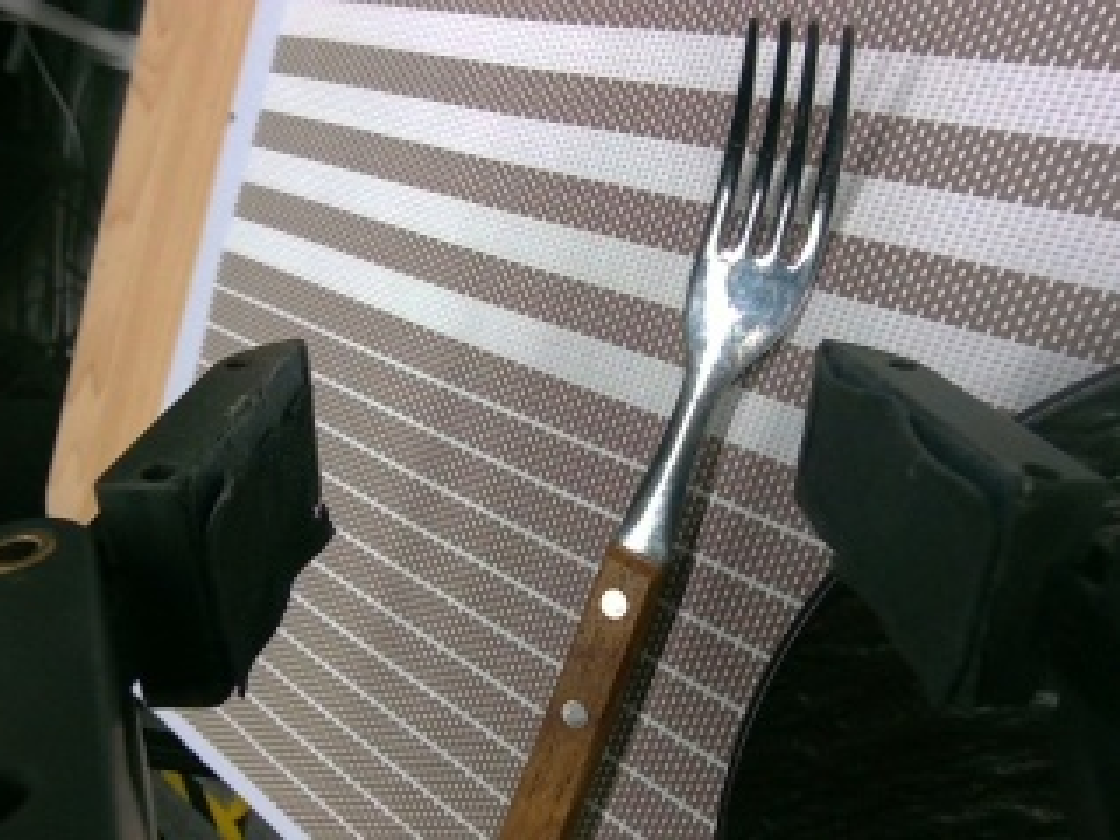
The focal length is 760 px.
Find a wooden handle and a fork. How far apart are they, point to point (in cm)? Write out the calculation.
Wooden handle: at (582, 708), depth: about 16.5 cm
Fork: at (750, 281), depth: about 15.5 cm
Difference in the image plane: about 9.7 cm
Depth difference = 16.5 - 15.5 = 1.0 cm
Total distance = sqrt(difference in the image plane^2 + depth difference^2) = sqrt(9.7^2 + 1.0^2) = 9.8 cm
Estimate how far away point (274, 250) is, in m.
0.237
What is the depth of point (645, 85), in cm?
17.0
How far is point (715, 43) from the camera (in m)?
0.161
